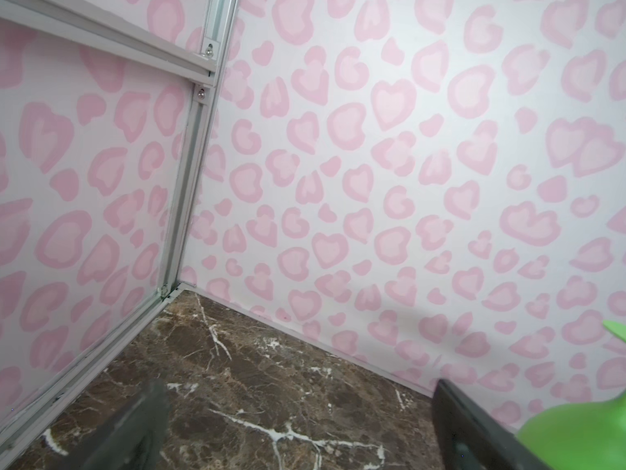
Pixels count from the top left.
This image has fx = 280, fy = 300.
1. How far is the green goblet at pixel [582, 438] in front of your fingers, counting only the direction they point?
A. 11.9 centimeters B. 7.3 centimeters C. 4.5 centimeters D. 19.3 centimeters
B
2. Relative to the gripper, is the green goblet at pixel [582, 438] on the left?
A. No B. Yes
A
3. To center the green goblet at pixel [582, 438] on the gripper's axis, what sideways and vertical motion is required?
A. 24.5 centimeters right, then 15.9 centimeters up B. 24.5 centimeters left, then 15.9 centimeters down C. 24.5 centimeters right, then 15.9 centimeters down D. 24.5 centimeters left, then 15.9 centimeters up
C
